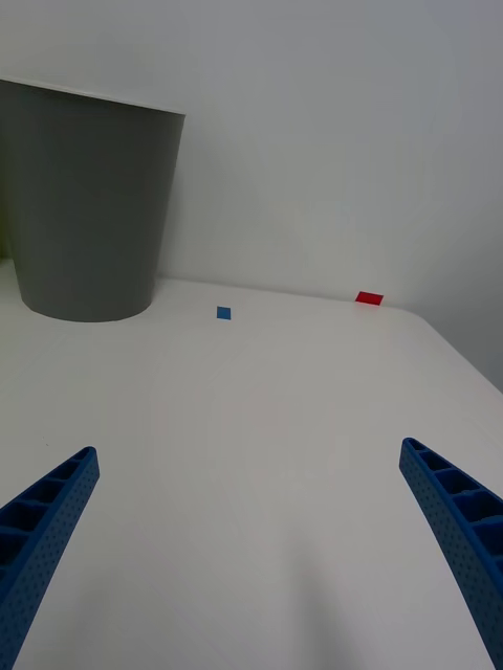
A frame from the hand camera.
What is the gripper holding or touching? It doesn't appear to be holding or touching anything.
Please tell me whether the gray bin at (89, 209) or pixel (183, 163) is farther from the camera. pixel (183, 163)
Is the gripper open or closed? The gripper is open.
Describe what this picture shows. Two blue gripper fingers reach over a plain white surface, with a dark gray bin-like container at the upper left and a small blue square and a small red piece near the back by a pale wall.
